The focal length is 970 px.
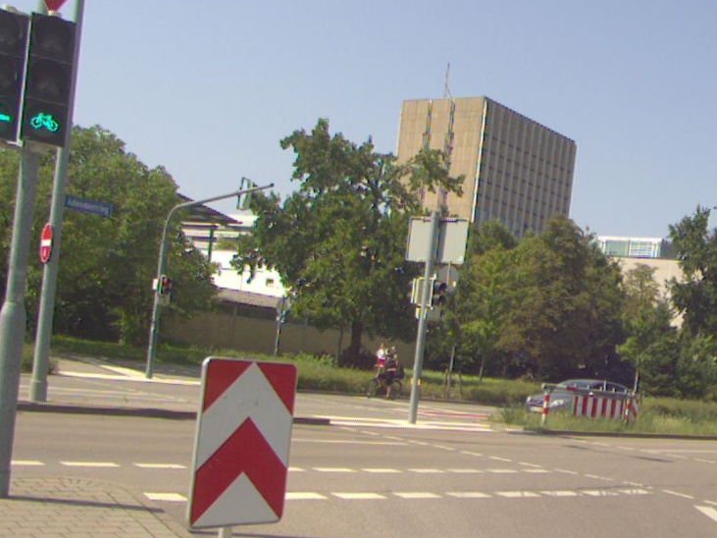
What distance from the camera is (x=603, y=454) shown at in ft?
58.3

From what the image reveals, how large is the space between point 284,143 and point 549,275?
1935 cm

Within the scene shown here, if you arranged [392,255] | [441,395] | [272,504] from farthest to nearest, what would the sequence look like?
1. [392,255]
2. [441,395]
3. [272,504]

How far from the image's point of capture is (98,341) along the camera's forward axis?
45767mm

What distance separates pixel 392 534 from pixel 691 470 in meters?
9.32

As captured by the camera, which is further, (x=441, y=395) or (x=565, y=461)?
(x=441, y=395)

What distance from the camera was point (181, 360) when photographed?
131 ft

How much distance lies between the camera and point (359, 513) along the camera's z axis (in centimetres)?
867

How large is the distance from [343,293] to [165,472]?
121 feet

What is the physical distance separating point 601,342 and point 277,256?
2992 cm

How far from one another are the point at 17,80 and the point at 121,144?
32.3 metres

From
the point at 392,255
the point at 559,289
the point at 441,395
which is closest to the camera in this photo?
the point at 441,395

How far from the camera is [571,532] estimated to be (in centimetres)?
887

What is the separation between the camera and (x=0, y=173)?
117 ft

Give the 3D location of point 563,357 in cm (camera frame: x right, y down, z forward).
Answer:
(1356, 557, 6344)

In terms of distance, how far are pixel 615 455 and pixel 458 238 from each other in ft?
20.5

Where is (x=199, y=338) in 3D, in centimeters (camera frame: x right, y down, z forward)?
(-823, 371, 5536)

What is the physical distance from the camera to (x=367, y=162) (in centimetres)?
4820

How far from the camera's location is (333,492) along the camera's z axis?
9754 mm

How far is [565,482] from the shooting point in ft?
39.8

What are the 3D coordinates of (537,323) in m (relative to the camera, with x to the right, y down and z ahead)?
(11.29, 3.18, 60.86)

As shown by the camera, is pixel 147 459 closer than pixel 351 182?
Yes
